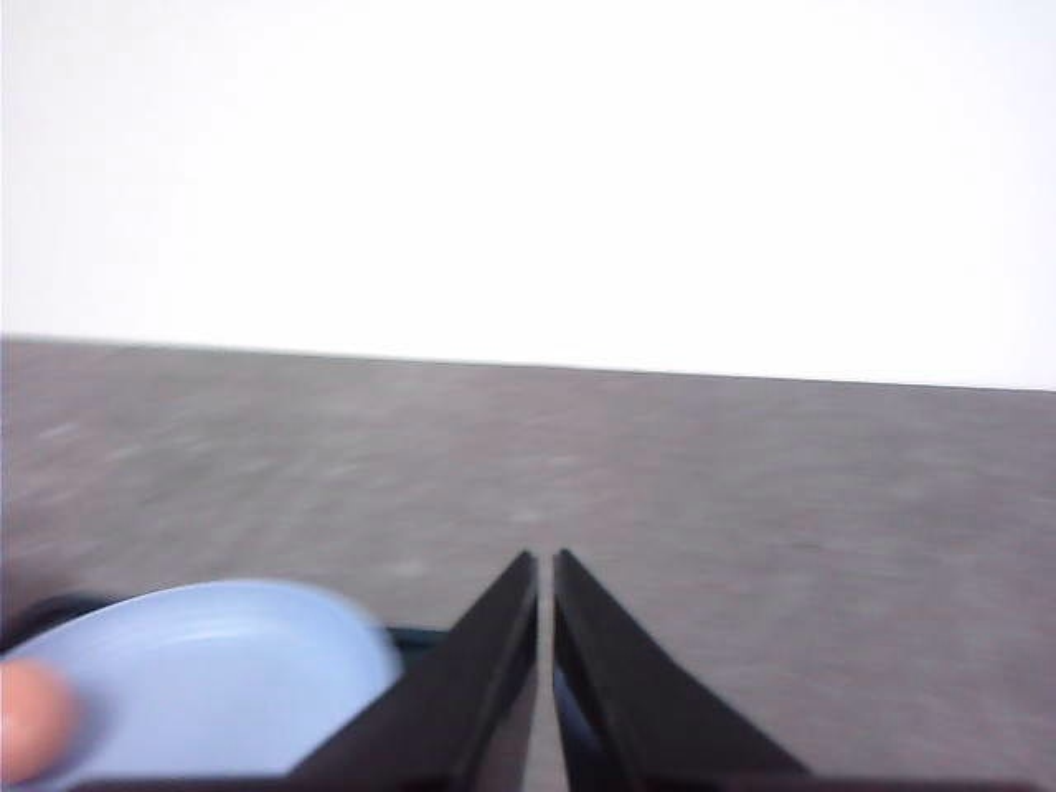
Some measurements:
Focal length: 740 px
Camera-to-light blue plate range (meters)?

About 0.366 m.

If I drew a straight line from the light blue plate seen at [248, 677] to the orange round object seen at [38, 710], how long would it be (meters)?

About 0.088 m.

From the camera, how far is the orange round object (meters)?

About 0.306 m.

